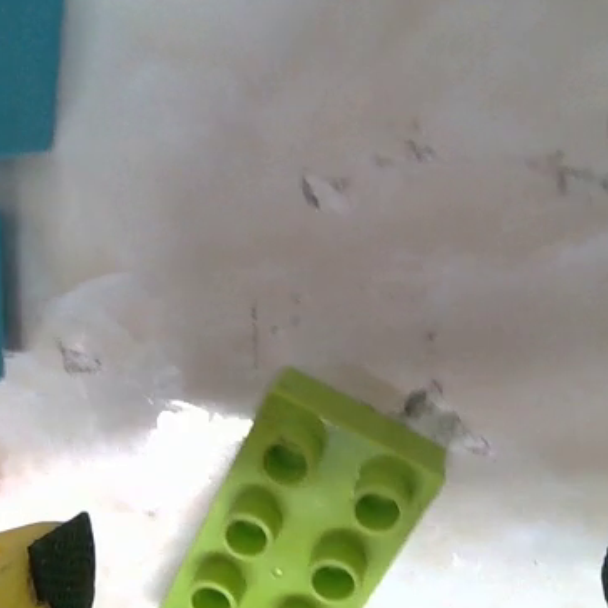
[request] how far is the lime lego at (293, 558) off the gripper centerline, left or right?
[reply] 9 mm to the left
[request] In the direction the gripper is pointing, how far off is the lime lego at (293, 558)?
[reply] approx. 15 mm
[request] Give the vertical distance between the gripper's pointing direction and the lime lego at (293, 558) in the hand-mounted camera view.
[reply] 17 mm down
